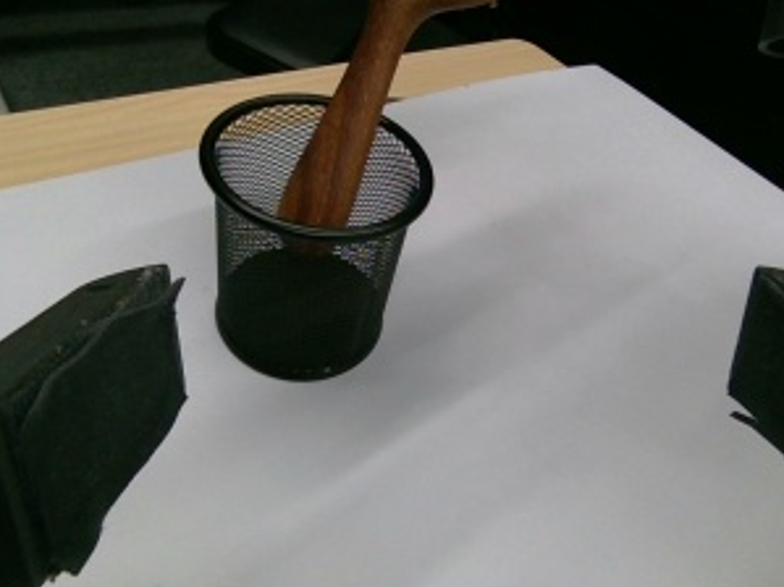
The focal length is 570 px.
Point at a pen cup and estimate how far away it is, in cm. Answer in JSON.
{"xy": [305, 276], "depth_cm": 21.4}
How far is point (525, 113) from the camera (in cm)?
48.5
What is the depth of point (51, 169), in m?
0.34
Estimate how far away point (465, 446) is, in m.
0.26
